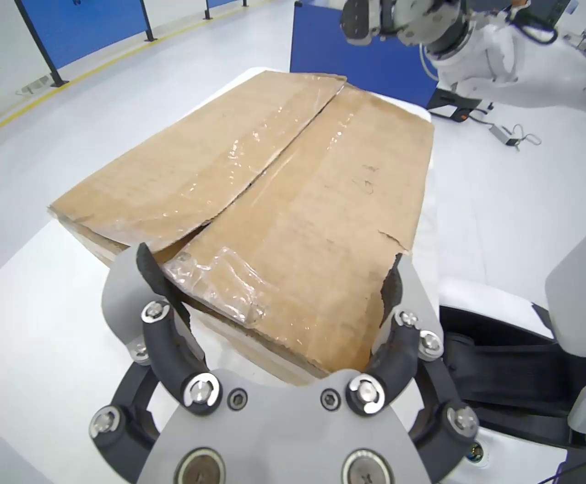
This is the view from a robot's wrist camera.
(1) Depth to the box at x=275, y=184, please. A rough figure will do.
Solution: 16 centimetres
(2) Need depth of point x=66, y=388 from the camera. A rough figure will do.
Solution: 21 centimetres
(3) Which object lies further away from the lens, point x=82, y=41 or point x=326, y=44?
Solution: point x=82, y=41
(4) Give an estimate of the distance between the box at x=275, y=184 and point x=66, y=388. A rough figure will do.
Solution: 30 centimetres
